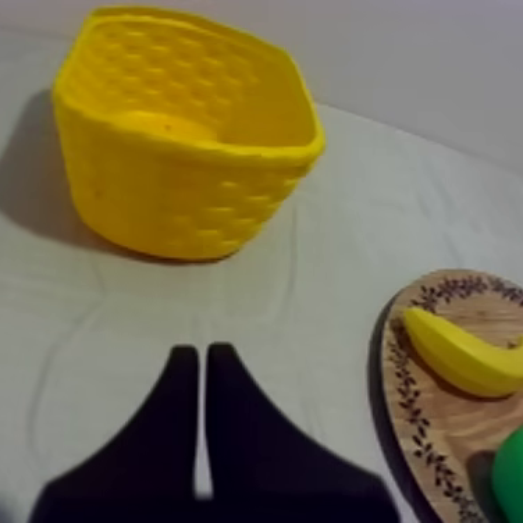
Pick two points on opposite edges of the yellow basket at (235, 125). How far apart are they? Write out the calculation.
Physical span ~ 17.0 cm
Edges: (53, 93), (298, 180)
Span in pixels = sqrt((298 - 53)**2 + (180 - 93)**2) = 260 px
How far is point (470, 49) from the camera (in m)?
0.627
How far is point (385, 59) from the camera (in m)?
0.648
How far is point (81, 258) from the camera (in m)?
0.385
